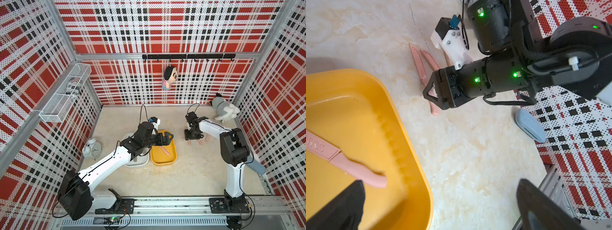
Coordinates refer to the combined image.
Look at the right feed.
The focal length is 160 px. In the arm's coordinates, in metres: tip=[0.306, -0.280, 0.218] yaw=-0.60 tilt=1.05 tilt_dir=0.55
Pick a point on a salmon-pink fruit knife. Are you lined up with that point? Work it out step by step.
Salmon-pink fruit knife: at (328, 149)
Going straight down, the gripper lands at: (363, 183)
Error right in the picture ~ -0.056 m
Error up in the picture ~ 0.041 m
Picture right, in the arm's axes = (cos(yaw), sin(yaw)) = (cos(-0.60), sin(-0.60)) = (0.825, -0.565)
Picture up, in the arm's axes = (-sin(yaw), cos(yaw)) = (0.565, 0.825)
Move = error right * picture right + error up * picture up = -0.056 * (0.825, -0.565) + 0.041 * (0.565, 0.825) = (-0.023, 0.065) m
New position = tip + move = (0.306, -0.280) + (-0.023, 0.065) = (0.283, -0.215) m
Length of the move = sqrt((-0.023)**2 + 0.065**2) = 0.069 m
Lined up (within 0.02 m)? 0.069 >= 0.02, so no
